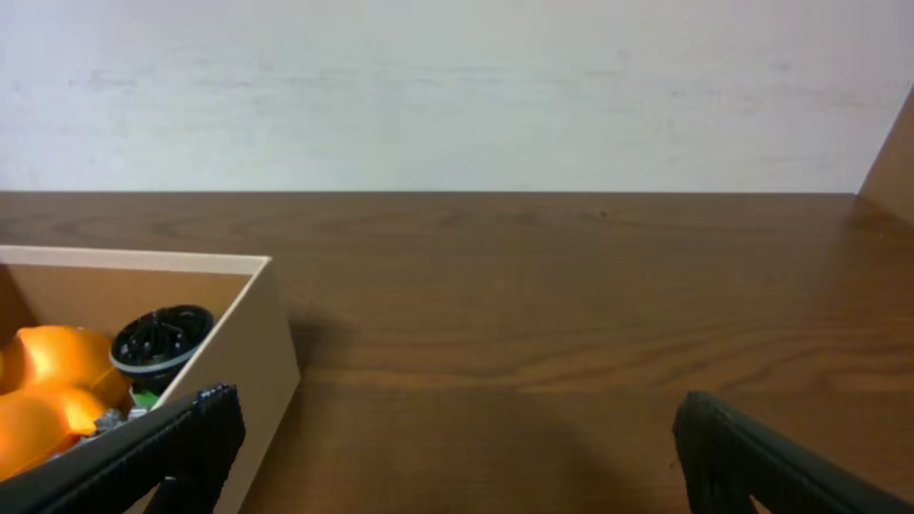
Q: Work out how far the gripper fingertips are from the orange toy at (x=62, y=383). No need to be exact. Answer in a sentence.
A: Right now, the orange toy at (x=62, y=383) is 26 cm from the gripper tips.
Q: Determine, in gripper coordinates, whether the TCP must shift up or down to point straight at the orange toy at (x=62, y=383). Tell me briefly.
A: It's down in the gripper's frame.
